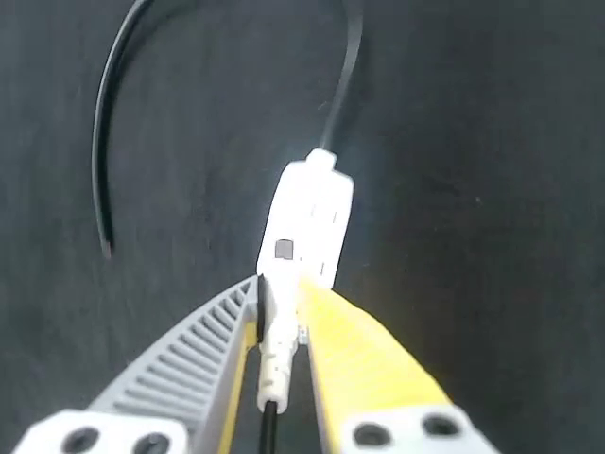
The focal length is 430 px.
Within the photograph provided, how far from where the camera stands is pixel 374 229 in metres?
0.203

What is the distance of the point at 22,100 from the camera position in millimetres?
187

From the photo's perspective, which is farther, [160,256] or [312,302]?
[160,256]

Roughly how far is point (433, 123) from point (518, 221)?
0.208 feet

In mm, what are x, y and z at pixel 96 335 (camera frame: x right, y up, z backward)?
(-86, -50, -190)

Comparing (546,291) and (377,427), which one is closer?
(377,427)

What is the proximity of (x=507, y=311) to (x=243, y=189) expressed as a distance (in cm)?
13.9

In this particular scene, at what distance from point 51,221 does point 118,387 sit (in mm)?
131

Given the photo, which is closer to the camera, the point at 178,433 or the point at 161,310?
the point at 178,433

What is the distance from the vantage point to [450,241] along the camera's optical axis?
0.206 metres

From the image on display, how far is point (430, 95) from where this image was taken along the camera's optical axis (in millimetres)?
207

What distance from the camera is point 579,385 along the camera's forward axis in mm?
210

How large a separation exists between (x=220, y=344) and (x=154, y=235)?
107 millimetres

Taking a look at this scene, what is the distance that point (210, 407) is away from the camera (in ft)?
0.261

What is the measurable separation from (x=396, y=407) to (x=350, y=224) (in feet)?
0.420

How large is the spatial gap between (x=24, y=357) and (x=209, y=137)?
12.5 centimetres

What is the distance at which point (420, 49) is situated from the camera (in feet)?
0.679

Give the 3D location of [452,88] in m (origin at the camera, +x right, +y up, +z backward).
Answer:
(0.077, 0.065, -0.208)

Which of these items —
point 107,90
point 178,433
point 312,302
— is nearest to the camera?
point 178,433

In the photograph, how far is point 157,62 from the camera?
193mm

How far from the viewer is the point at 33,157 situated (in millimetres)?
188

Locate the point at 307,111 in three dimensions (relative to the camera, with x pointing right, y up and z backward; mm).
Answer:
(7, 52, -200)

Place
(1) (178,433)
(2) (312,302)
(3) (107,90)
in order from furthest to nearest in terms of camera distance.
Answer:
(3) (107,90) > (2) (312,302) > (1) (178,433)
